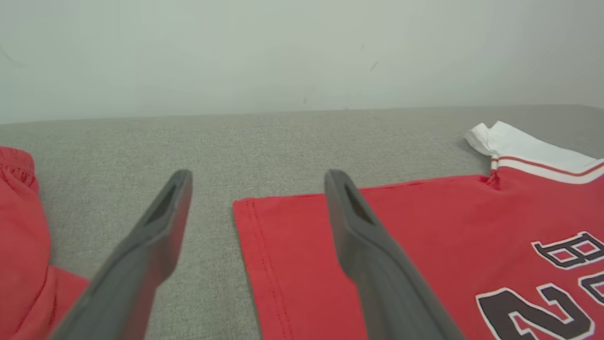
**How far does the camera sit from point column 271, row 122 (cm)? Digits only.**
38.0

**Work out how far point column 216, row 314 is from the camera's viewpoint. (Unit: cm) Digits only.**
19.8

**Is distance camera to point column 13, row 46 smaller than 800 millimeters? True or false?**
True.

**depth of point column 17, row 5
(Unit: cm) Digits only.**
35.8

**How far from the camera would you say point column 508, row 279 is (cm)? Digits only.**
25.7

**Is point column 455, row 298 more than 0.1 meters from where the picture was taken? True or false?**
True.

